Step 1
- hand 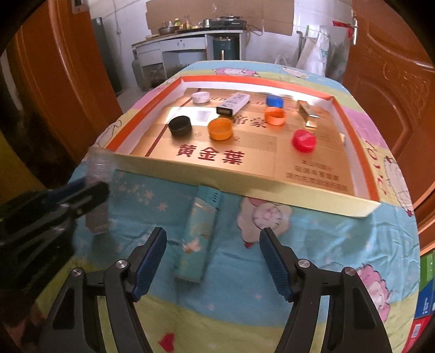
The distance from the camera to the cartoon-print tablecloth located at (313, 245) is 118 millimetres.
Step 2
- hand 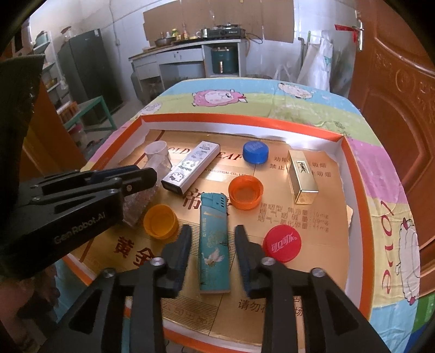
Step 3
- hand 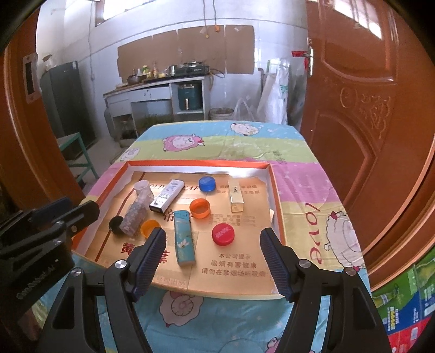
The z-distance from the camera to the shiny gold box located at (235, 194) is 250 millimetres.
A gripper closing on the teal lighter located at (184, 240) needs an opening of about 23 millimetres.
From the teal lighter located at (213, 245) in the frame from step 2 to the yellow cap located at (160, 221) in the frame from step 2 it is 52 millimetres.
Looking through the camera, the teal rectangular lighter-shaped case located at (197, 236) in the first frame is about 124 millimetres away.
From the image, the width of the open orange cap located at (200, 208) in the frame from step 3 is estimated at 31 millimetres.
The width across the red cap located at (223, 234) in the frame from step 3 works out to 29 millimetres.
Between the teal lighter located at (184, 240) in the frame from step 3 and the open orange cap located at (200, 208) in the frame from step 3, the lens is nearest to the teal lighter.
